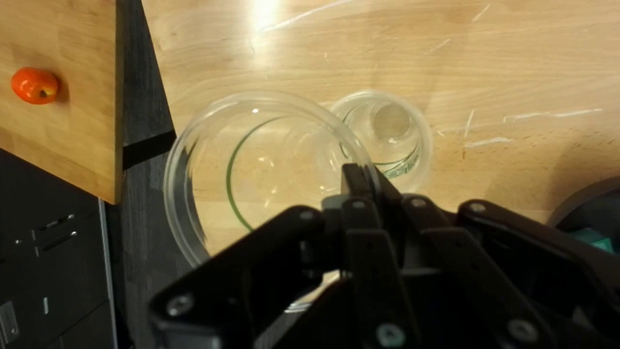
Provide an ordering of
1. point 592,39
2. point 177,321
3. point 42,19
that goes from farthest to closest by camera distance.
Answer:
1. point 42,19
2. point 592,39
3. point 177,321

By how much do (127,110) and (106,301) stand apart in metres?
1.154

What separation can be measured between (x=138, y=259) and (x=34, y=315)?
0.548 m

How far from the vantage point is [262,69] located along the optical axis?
1.393ft

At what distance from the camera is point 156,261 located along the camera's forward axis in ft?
6.703

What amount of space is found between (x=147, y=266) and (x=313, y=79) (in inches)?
80.11

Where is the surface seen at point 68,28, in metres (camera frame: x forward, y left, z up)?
(0.716, 0.489, 0.298)

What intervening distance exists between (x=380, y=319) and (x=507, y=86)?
1.108 ft

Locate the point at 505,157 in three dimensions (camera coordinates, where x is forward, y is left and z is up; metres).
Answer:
(0.359, -0.196, 0.019)

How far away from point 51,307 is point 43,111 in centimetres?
133.6

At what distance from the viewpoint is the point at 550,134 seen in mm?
338

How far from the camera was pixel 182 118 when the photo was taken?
494mm

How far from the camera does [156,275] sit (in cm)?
208.7

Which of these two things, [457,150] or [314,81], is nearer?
[457,150]

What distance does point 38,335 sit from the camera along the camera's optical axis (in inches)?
66.48

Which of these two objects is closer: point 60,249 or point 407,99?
point 407,99

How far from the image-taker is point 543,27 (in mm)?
312

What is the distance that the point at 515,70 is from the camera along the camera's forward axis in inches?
13.00

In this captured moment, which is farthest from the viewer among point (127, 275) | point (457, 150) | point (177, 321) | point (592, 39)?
point (127, 275)

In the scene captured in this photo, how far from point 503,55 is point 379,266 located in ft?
1.050

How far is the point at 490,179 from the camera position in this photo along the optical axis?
371mm

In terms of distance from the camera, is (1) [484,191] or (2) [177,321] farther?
(1) [484,191]

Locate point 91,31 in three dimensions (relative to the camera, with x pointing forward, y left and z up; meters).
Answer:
(0.697, 0.430, 0.283)
